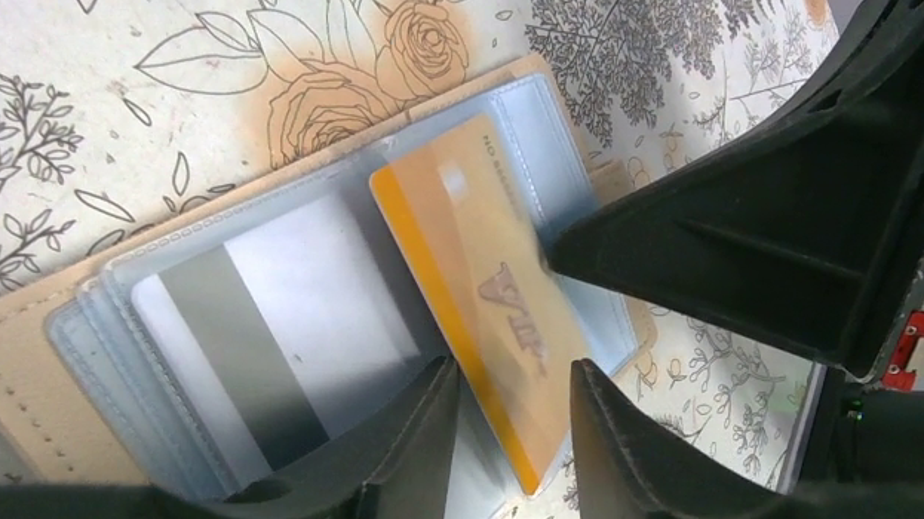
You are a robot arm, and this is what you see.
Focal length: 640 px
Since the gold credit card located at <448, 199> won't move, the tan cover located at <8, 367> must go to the right in the image to meet it.
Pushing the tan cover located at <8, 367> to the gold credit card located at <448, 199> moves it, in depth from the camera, farther
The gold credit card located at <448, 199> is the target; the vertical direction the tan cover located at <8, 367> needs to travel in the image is up.
